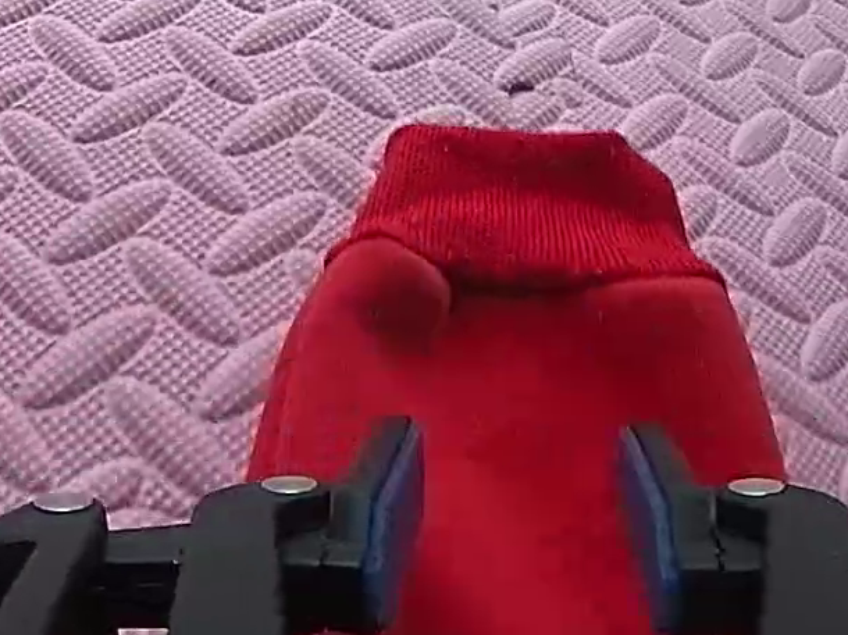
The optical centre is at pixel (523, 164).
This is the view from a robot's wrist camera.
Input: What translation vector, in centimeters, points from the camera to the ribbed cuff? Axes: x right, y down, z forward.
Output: (-0.2, 0.3, 23.3)
